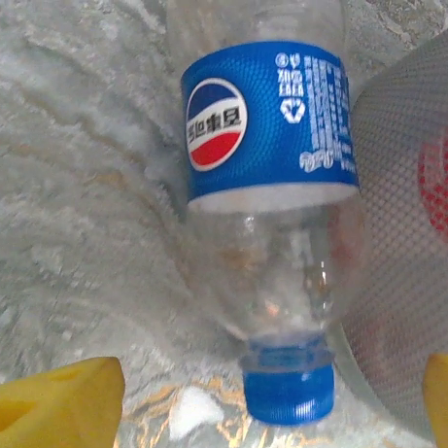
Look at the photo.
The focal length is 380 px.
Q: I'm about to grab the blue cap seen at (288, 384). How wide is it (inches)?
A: 0.6 inches
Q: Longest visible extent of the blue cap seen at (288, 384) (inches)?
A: 1.1 inches
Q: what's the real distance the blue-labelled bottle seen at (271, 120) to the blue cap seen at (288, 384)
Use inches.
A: 3.0 inches
